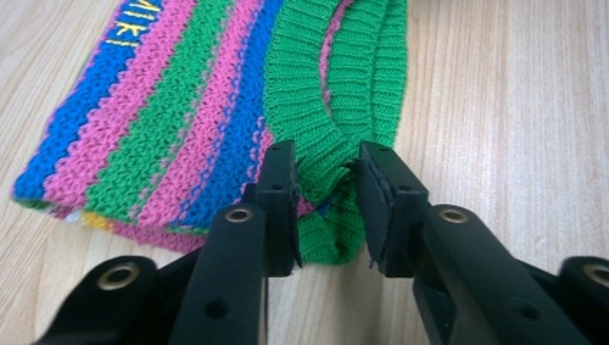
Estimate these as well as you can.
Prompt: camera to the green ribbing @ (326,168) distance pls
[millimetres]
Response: 102 mm

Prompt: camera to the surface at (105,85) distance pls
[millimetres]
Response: 118 mm

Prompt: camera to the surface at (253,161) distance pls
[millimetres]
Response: 109 mm

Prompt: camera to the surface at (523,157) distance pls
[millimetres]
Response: 111 mm

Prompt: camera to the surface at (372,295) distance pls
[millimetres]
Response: 103 mm

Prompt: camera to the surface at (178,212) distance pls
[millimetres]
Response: 103 mm

